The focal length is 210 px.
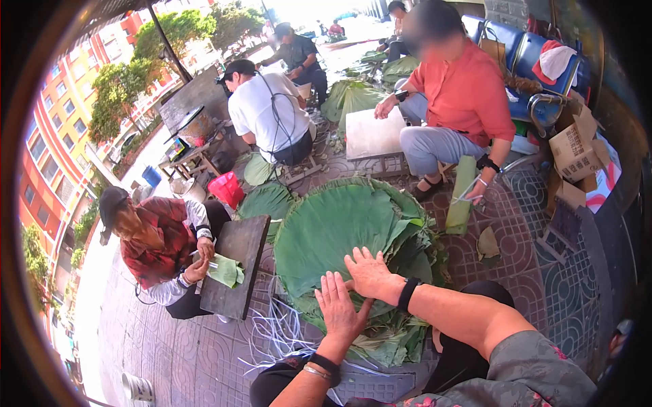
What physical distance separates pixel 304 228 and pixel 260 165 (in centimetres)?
129.9

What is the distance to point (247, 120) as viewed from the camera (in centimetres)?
101.1

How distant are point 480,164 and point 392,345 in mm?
828

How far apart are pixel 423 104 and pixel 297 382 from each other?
1.299 m

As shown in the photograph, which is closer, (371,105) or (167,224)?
(167,224)

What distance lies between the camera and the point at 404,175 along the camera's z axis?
4.023 feet

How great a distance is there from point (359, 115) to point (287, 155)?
506 mm

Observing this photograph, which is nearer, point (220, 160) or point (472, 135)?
point (472, 135)

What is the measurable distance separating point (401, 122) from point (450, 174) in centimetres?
43.4

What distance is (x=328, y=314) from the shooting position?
0.419 meters

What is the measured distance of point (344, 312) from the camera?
404 millimetres

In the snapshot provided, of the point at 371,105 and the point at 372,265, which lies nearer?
the point at 372,265

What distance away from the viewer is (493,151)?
66.5 centimetres

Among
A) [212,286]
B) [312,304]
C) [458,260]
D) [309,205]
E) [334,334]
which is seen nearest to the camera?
[334,334]

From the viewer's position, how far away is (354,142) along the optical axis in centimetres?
105.6

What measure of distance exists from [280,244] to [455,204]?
698 mm

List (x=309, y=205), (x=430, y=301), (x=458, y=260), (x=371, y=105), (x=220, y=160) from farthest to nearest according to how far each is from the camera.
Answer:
(x=220, y=160)
(x=371, y=105)
(x=458, y=260)
(x=309, y=205)
(x=430, y=301)

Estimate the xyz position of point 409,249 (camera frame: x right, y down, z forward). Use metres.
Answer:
(0.203, 0.124, 0.551)

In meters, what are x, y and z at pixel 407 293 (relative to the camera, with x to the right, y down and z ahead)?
(0.126, 0.159, 0.334)

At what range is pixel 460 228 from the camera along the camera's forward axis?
742 millimetres

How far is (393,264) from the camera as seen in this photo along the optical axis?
511 mm

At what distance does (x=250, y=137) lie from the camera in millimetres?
1155

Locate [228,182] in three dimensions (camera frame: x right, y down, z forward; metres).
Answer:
(-0.807, -0.168, 1.404)
